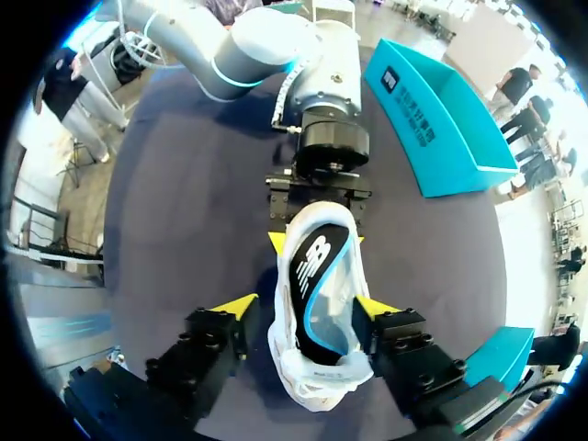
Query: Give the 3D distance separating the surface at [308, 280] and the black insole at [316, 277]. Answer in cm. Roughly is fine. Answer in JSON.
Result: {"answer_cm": 1}
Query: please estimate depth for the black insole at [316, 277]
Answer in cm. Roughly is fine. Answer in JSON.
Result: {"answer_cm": 16}
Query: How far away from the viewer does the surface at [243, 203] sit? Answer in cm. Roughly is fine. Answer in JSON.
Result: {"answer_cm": 28}
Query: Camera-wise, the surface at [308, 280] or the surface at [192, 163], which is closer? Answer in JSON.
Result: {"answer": "surface at [308, 280]"}
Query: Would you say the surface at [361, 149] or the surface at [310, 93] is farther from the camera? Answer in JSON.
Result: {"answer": "surface at [310, 93]"}
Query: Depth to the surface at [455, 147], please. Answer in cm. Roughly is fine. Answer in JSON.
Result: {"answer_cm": 22}
